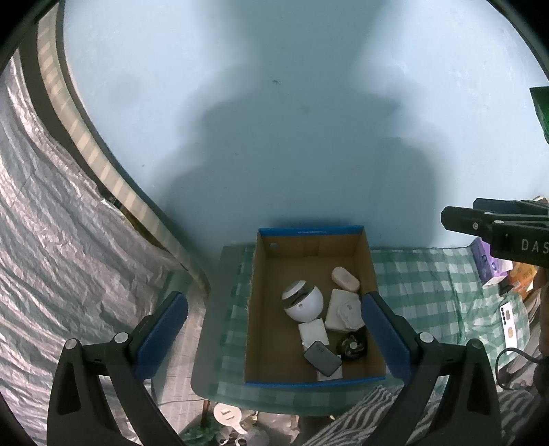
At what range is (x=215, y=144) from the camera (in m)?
0.340

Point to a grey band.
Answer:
(298, 295)

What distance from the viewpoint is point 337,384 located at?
0.857 ft

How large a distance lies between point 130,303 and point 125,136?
0.383 meters

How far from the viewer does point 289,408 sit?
11.68 inches

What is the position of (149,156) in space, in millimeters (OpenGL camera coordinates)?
(-253, 145, -364)

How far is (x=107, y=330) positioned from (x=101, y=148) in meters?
0.418

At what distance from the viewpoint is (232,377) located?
34.9cm

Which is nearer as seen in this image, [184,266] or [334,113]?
[334,113]

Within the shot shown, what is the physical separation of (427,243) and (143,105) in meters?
0.711

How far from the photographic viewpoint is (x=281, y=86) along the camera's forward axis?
25.0 cm

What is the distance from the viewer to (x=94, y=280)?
0.322 metres

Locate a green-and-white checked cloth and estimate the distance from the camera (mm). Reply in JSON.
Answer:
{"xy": [429, 281], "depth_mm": 408}

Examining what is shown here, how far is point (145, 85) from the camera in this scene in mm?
241

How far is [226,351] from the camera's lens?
1.265ft

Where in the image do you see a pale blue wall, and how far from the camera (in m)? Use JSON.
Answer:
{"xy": [275, 103], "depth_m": 0.273}

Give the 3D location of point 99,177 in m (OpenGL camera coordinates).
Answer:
(-0.358, 0.103, -0.320)

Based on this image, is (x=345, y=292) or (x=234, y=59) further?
(x=345, y=292)

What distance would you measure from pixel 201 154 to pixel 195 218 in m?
0.193

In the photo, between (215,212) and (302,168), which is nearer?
(302,168)
